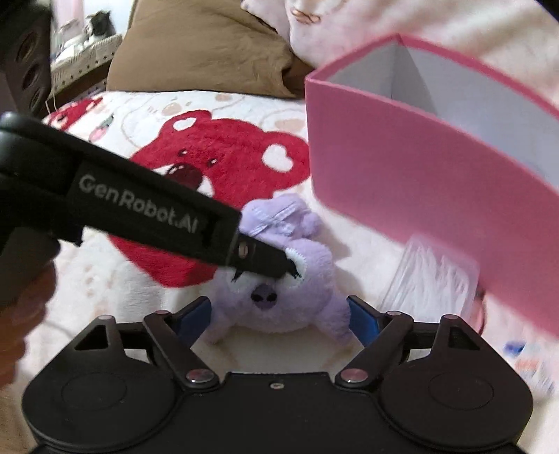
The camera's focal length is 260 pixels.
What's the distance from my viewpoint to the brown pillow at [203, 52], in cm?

33.9cm

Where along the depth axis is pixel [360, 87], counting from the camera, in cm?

19.8cm

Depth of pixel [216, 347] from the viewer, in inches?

6.2in

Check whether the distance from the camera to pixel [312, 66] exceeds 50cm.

No

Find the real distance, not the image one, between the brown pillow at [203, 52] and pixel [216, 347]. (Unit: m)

0.433m

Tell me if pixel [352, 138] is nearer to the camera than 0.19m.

Yes

